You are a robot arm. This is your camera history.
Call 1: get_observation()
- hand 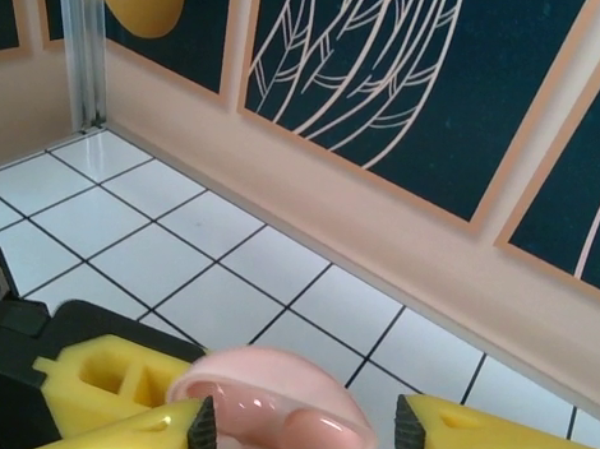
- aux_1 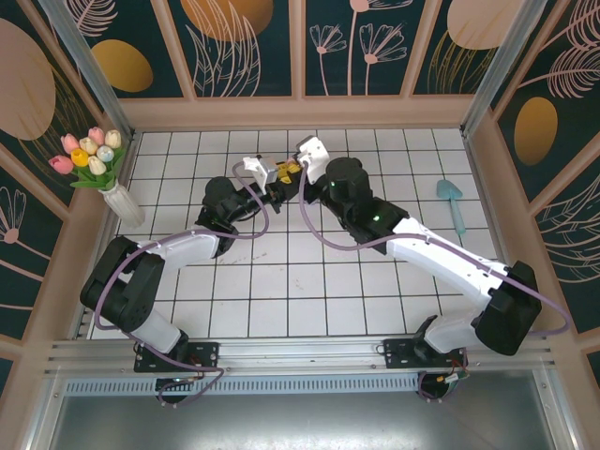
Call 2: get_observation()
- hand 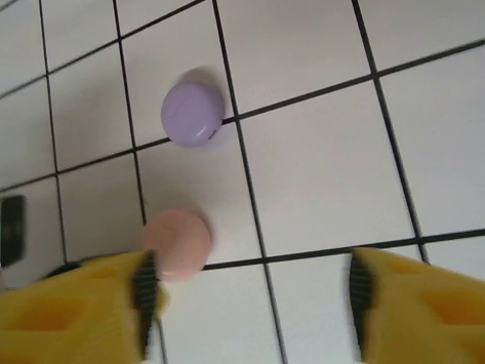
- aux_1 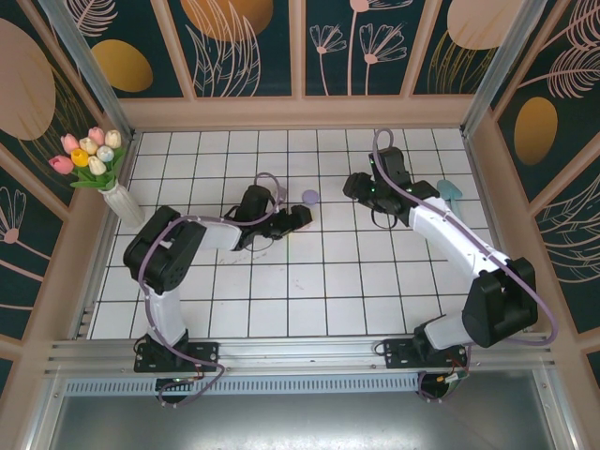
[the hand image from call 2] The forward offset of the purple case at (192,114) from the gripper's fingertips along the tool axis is 0.19 metres.
